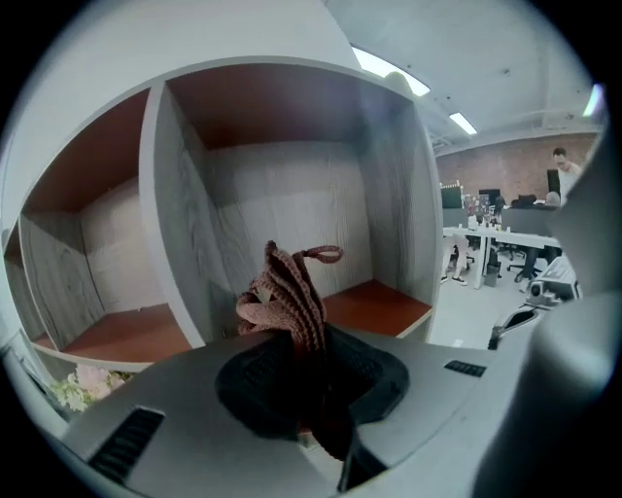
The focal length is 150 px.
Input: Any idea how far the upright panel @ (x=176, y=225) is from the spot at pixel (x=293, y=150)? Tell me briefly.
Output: Close to 192 millimeters.
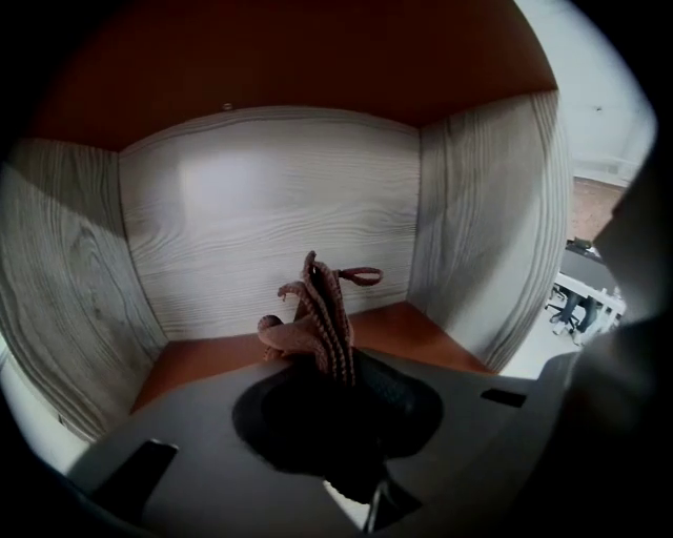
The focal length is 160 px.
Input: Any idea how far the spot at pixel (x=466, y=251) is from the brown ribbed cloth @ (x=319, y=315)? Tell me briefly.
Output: Close to 128 millimeters.
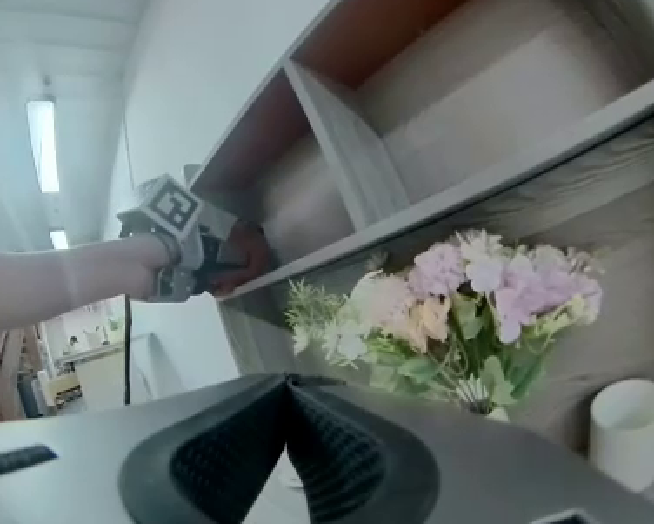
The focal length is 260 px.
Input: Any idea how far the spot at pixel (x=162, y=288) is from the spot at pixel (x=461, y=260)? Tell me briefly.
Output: Close to 320 millimeters.
